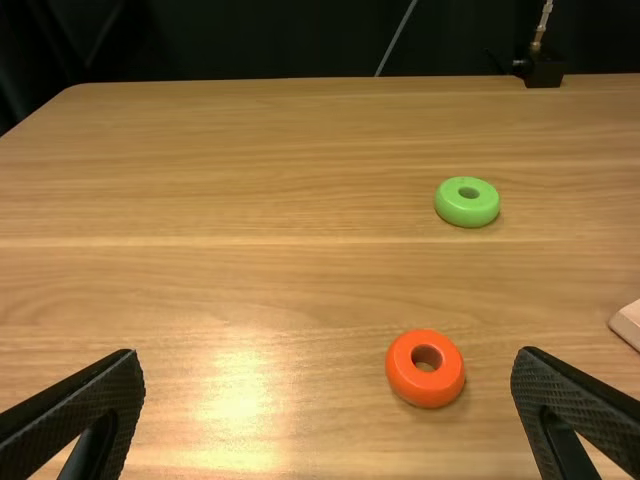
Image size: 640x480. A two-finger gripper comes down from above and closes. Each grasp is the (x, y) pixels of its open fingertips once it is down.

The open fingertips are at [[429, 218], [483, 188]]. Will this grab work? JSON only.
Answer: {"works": true}

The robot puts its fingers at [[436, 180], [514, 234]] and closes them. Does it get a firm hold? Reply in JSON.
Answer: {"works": true}

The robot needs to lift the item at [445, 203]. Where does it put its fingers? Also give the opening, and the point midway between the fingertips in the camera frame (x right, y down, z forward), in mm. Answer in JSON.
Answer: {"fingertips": [[421, 198], [510, 218]], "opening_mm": 74, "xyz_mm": [120, -26, 331]}

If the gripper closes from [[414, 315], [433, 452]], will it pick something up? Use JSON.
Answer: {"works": true}

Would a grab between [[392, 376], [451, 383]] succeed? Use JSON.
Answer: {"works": false, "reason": "too_narrow"}

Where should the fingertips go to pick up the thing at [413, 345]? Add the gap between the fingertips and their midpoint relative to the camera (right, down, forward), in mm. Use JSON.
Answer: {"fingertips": [[368, 355], [480, 396]], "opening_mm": 64, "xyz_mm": [56, 78, 220]}

